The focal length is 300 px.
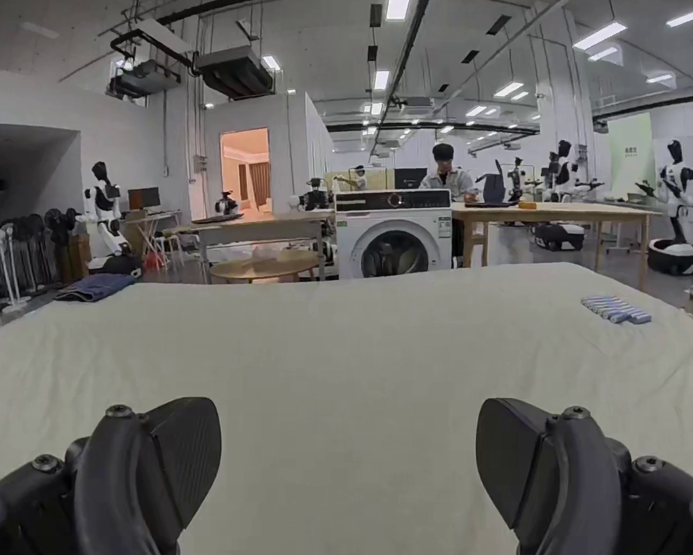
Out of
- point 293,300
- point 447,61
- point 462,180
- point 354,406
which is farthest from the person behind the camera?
point 447,61

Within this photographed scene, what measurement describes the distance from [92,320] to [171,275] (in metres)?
3.37

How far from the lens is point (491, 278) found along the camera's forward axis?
916 mm

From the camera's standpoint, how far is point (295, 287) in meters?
0.98

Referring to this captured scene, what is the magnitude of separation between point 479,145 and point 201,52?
7.58 m

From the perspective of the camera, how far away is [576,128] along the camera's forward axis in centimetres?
480.6

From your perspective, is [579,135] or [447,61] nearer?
[579,135]

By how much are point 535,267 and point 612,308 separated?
438mm

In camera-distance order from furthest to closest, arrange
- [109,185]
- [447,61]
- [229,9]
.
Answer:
[447,61]
[229,9]
[109,185]

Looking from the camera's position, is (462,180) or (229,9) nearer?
(462,180)

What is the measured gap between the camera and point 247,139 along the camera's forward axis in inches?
250.44

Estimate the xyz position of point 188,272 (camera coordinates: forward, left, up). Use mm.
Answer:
(3801, 2153, 47)

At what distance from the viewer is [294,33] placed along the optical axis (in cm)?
600.0

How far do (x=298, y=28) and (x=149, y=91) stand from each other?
154.82 inches

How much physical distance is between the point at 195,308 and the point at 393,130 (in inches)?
333.95

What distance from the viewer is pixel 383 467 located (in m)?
0.30

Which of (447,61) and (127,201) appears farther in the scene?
(447,61)

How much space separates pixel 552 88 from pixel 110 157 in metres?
8.92

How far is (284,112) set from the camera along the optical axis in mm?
5877

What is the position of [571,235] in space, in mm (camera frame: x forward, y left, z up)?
(3463, -3131, 550)

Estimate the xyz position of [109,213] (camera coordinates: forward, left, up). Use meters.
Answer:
(3.046, 3.015, 0.768)

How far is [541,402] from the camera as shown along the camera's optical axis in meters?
0.36

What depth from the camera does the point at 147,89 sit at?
4.54 m
